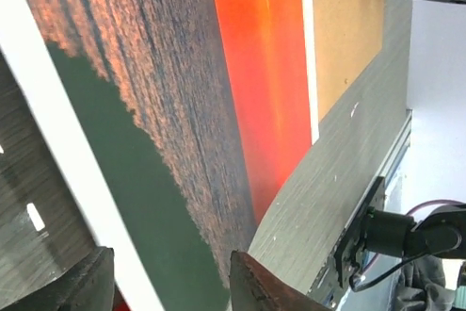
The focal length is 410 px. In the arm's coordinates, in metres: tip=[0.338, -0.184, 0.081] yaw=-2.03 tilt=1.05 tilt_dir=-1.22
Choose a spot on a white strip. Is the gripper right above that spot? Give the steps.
White strip: pixel (139, 293)
Going straight down, the gripper lands at: (106, 238)
Gap right in the picture ~ 0.017 m
Gap up in the picture ~ -0.030 m
Picture right, in the arm's axes = (cos(yaw), sin(yaw)) = (cos(-2.03), sin(-2.03)) = (-0.443, -0.896)
Picture up, in the arm's axes = (-sin(yaw), cos(yaw)) = (0.896, -0.443)
Move = gap right * picture right + gap up * picture up = 0.017 * (-0.443, -0.896) + (-0.030) * (0.896, -0.443) = (-0.034, -0.002) m
New position = tip + move = (0.338, -0.184) + (-0.034, -0.002) = (0.304, -0.186) m
Distance to move = sqrt((-0.034)**2 + (-0.002)**2) = 0.034 m
Lined up (within 0.02 m)? 0.034 >= 0.02, so no
